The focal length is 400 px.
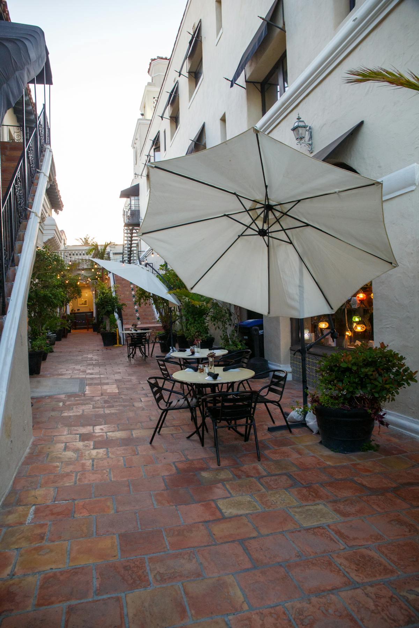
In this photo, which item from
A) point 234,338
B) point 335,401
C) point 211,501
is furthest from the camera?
point 234,338

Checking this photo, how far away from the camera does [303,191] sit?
4.20 meters

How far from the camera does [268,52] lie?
338 inches

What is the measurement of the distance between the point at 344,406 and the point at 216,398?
5.94ft

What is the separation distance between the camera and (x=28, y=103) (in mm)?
8719

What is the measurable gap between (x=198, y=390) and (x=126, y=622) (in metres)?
3.91

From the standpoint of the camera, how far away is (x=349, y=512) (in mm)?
3289

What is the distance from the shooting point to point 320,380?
15.9 feet

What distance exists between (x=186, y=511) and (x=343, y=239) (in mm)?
3171

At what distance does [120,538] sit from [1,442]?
55.6 inches

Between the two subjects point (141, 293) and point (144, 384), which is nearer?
point (144, 384)

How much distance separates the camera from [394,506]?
336 cm

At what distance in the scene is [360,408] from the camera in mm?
4500

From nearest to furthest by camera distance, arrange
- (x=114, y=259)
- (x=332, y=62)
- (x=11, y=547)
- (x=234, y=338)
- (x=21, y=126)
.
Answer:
(x=11, y=547) → (x=332, y=62) → (x=21, y=126) → (x=234, y=338) → (x=114, y=259)

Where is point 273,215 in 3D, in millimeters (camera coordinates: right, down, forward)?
(779, -1195, 4906)

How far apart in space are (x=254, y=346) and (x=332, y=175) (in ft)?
20.1

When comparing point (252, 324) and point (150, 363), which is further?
point (150, 363)

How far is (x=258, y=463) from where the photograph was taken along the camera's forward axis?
4.39 m

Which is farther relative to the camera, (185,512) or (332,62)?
(332,62)

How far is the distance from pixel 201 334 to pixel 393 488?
8766 millimetres

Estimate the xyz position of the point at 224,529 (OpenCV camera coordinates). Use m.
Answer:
(0.12, 1.66, 3.09)

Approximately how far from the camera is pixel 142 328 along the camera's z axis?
57.8ft

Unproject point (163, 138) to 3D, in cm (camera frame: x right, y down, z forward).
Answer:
(-243, -923, 2122)
